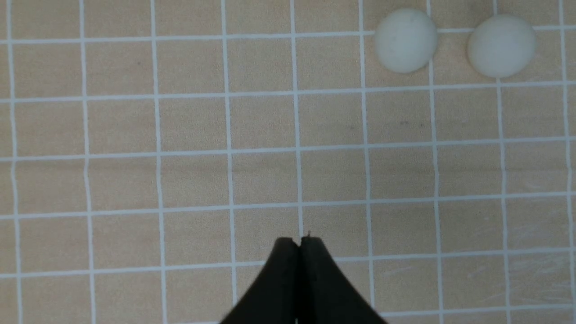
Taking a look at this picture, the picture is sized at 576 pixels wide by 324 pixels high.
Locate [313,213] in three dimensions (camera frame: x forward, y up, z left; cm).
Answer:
(28.2, -3.2, -1.6)

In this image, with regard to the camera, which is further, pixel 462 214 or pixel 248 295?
pixel 462 214

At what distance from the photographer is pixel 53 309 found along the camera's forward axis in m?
0.27

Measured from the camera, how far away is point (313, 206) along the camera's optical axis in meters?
0.28

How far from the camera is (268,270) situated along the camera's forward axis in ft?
0.31

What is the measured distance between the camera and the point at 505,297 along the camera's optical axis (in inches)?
11.30

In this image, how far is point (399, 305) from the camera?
0.28 metres

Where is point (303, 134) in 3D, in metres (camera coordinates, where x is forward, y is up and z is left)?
(0.282, 0.023, -0.009)

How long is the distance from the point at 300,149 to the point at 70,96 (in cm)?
15.9

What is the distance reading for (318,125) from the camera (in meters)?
0.28

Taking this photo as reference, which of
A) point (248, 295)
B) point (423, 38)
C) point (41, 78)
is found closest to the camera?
point (248, 295)

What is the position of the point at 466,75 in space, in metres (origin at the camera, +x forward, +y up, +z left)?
(0.286, 0.064, -0.124)

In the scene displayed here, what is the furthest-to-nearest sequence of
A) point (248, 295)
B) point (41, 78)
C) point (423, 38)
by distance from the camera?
point (41, 78) → point (423, 38) → point (248, 295)

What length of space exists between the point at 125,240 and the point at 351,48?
0.20 metres

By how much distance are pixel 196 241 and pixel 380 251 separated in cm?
12.7

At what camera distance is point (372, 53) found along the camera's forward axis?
28.4cm

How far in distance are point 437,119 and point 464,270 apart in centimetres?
10.7

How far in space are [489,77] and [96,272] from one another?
0.993ft

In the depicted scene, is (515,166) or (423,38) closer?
(423,38)

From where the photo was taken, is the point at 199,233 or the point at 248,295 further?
the point at 199,233

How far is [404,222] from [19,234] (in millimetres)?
261

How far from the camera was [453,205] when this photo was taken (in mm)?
286

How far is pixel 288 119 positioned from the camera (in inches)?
11.07
